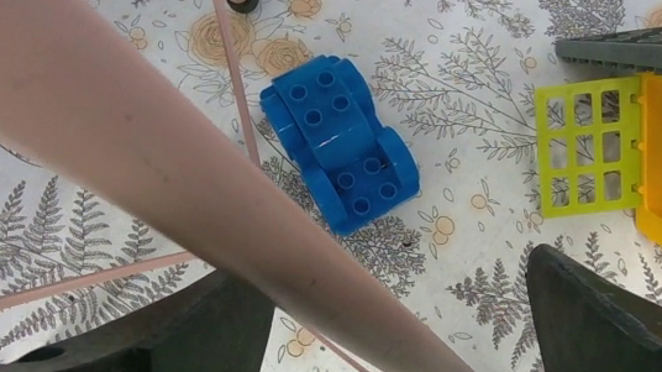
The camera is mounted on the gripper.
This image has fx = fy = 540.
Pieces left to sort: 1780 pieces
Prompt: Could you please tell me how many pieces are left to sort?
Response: There are 1780 pieces left to sort.

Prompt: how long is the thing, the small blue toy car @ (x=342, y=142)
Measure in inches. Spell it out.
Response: Four inches.

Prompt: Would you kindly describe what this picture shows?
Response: A gripper's black fingers are above a white surface with a plant and flower print, where a blue car-shaped toy block lies near a yellow-green grille piece, with blurry pink strands crossing the view.

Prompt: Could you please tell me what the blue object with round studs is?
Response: It is a toy building block piece shaped like a car body.

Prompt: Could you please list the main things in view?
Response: Toy building pieces, pink strands, black gripper fingers, patterned surface

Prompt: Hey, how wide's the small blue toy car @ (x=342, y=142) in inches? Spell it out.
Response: Two inches.

